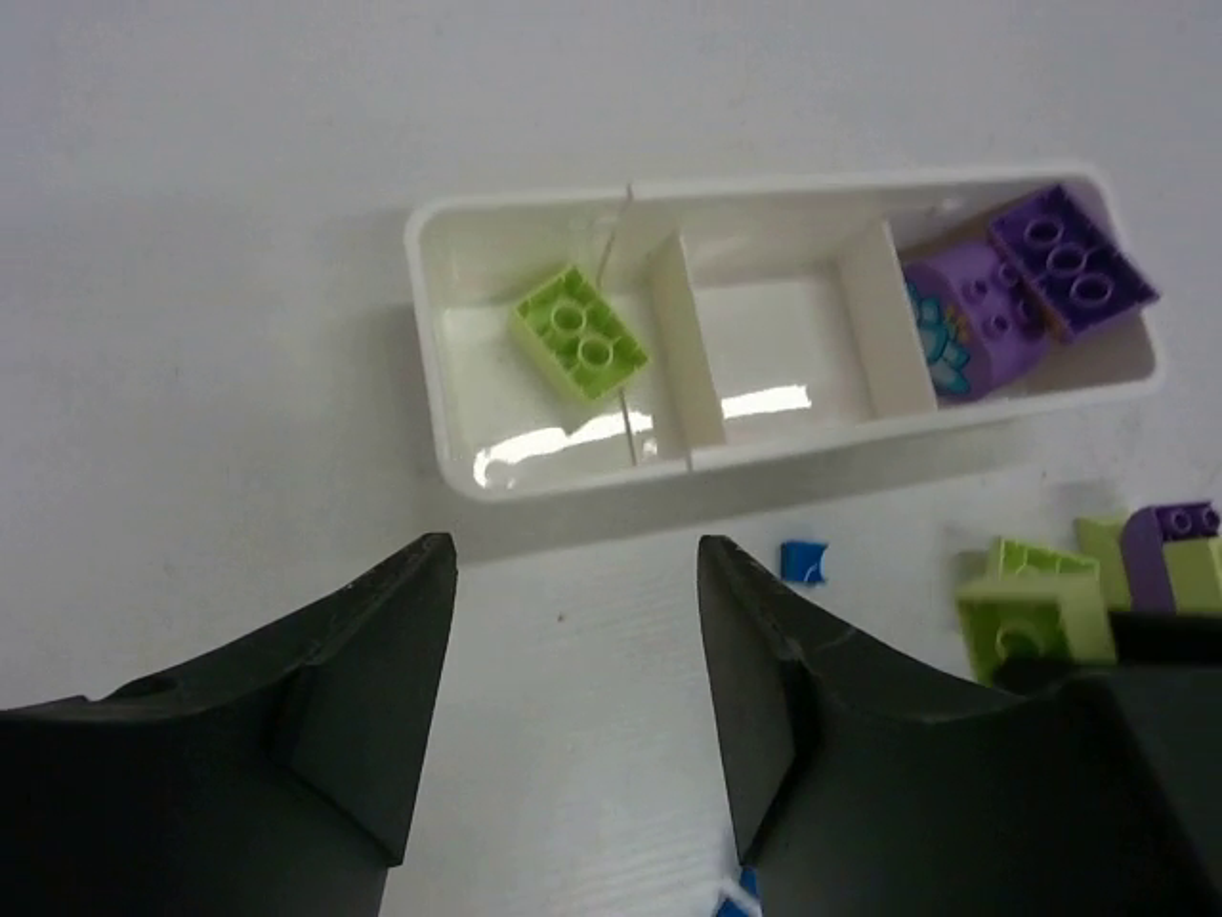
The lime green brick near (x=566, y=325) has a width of 4.6 cm.
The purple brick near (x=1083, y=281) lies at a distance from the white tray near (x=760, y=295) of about 12.2 cm.
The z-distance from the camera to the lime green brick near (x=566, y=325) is 27.8 cm.
